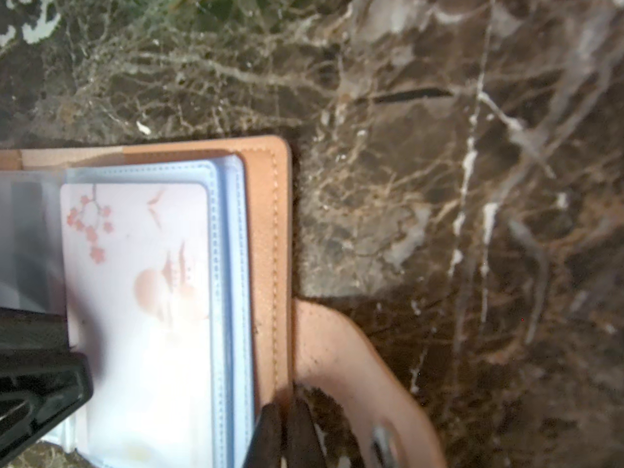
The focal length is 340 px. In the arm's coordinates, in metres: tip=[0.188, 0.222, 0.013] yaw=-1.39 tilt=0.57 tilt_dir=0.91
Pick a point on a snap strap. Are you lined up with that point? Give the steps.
Snap strap: at (355, 373)
Spot straight below the gripper: (283, 412)
Error right in the image ≈ 0.021 m
Error up in the image ≈ 0.015 m
Image right, in the arm's axes = (cos(yaw), sin(yaw)) = (cos(-1.39), sin(-1.39)) = (0.180, -0.984)
Image up, in the arm's axes = (-sin(yaw), cos(yaw)) = (0.984, 0.180)
Move = error right * image right + error up * image up = 0.021 * (0.180, -0.984) + 0.015 * (0.984, 0.180) = (0.019, -0.018) m
Target = tip + move = (0.188, 0.222) + (0.019, -0.018) = (0.207, 0.204) m
Length of the move = sqrt(0.019^2 + (-0.018)^2) = 0.026 m
Lined up (within 0.02 m)? 0.026 >= 0.02, so no
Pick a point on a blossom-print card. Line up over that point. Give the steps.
Blossom-print card: at (138, 305)
Spot straight below the gripper: (283, 412)
Error right in the image ≈ -0.041 m
Error up in the image ≈ 0.029 m
Image right, in the arm's axes = (cos(yaw), sin(yaw)) = (cos(-1.39), sin(-1.39)) = (0.180, -0.984)
Image up, in the arm's axes = (-sin(yaw), cos(yaw)) = (0.984, 0.180)
Move = error right * image right + error up * image up = -0.041 * (0.180, -0.984) + 0.029 * (0.984, 0.180) = (0.021, 0.046) m
Target = tip + move = (0.188, 0.222) + (0.021, 0.046) = (0.209, 0.268) m
Length of the move = sqrt(0.021^2 + 0.046^2) = 0.051 m
Already lined up (within 0.02 m)? 0.051 >= 0.02, so no
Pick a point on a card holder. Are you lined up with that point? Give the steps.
Card holder: at (268, 228)
Spot straight below the gripper: (283, 412)
Error right in the image ≈ -0.001 m
Error up in the image ≈ 0.050 m
Image right, in the arm's axes = (cos(yaw), sin(yaw)) = (cos(-1.39), sin(-1.39)) = (0.180, -0.984)
Image up, in the arm's axes = (-sin(yaw), cos(yaw)) = (0.984, 0.180)
Move = error right * image right + error up * image up = -0.001 * (0.180, -0.984) + 0.050 * (0.984, 0.180) = (0.049, 0.010) m
Target = tip + move = (0.188, 0.222) + (0.049, 0.010) = (0.237, 0.232) m
Length of the move = sqrt(0.049^2 + 0.010^2) = 0.050 m
Lined up (within 0.02 m)? 0.050 >= 0.02, so no
